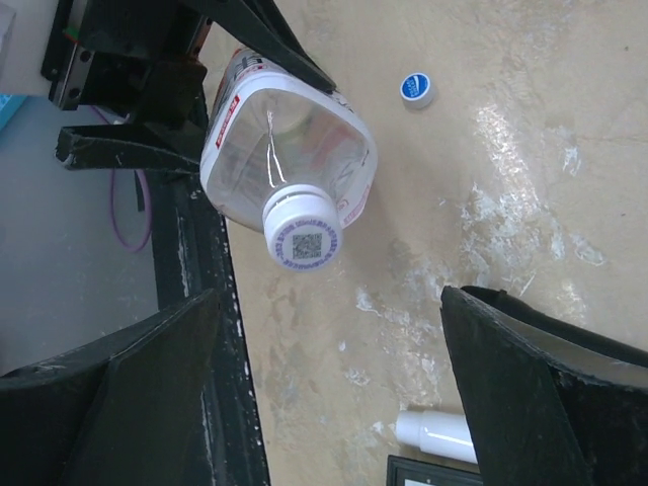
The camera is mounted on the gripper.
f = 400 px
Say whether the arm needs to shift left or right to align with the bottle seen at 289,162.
left
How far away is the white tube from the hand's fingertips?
21.2 centimeters
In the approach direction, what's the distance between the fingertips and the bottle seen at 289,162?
5.4 centimeters
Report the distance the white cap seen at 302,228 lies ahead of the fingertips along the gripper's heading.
1.8 centimeters
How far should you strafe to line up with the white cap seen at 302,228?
left 1.0 centimeters
